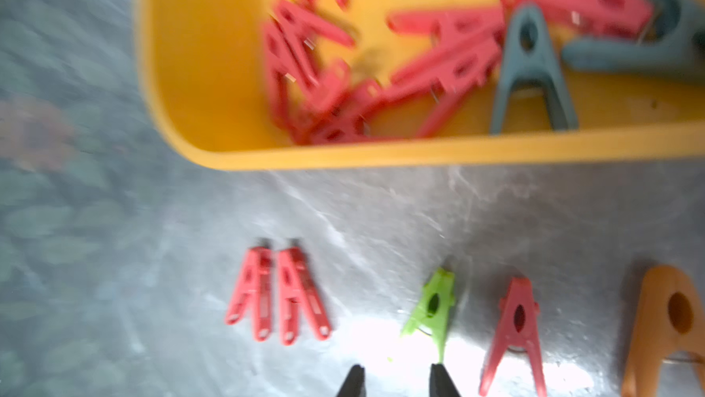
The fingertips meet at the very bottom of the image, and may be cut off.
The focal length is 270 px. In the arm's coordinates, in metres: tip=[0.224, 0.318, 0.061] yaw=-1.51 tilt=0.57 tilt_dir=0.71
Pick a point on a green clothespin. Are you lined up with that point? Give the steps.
Green clothespin: at (429, 318)
Spot straight below the gripper: (388, 379)
Offset right in the picture ≈ 0.006 m
Offset up in the picture ≈ 0.009 m
Picture right, in the arm's axes = (cos(yaw), sin(yaw)) = (cos(-1.51), sin(-1.51)) = (0.061, -0.998)
Picture up, in the arm's axes = (-sin(yaw), cos(yaw)) = (0.998, 0.061)
Move = offset right × picture right + offset up × picture up = 0.006 × (0.061, -0.998) + 0.009 × (0.998, 0.061) = (0.009, -0.005) m
New position = tip + move = (0.224, 0.318) + (0.009, -0.005) = (0.233, 0.313) m
Length of the move = √(0.009² + (-0.005)²) = 0.010 m
Lined up (within 0.02 m)? 0.010 < 0.02, so yes
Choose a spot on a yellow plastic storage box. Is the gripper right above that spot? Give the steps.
Yellow plastic storage box: at (645, 118)
Spot straight below the gripper: (388, 379)
Offset right in the picture ≈ 0.092 m
Offset up in the picture ≈ 0.092 m
Picture right, in the arm's axes = (cos(yaw), sin(yaw)) = (cos(-1.51), sin(-1.51)) = (0.061, -0.998)
Picture up, in the arm's axes = (-sin(yaw), cos(yaw)) = (0.998, 0.061)
Move = offset right × picture right + offset up × picture up = 0.092 × (0.061, -0.998) + 0.092 × (0.998, 0.061) = (0.097, -0.086) m
New position = tip + move = (0.224, 0.318) + (0.097, -0.086) = (0.321, 0.232) m
Length of the move = √(0.097² + (-0.086)²) = 0.130 m
Lined up (within 0.02 m)? 0.130 ≥ 0.02, so no
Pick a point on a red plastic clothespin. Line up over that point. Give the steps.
Red plastic clothespin: at (299, 297)
Spot straight below the gripper: (388, 379)
Offset right in the picture ≈ -0.070 m
Offset up in the picture ≈ 0.011 m
Picture right, in the arm's axes = (cos(yaw), sin(yaw)) = (cos(-1.51), sin(-1.51)) = (0.061, -0.998)
Picture up, in the arm's axes = (-sin(yaw), cos(yaw)) = (0.998, 0.061)
Move = offset right × picture right + offset up × picture up = -0.070 × (0.061, -0.998) + 0.011 × (0.998, 0.061) = (0.007, 0.071) m
New position = tip + move = (0.224, 0.318) + (0.007, 0.071) = (0.231, 0.389) m
Length of the move = √(0.007² + 0.071²) = 0.071 m
Lined up before moving (within 0.02 m)? 0.071 ≥ 0.02, so no
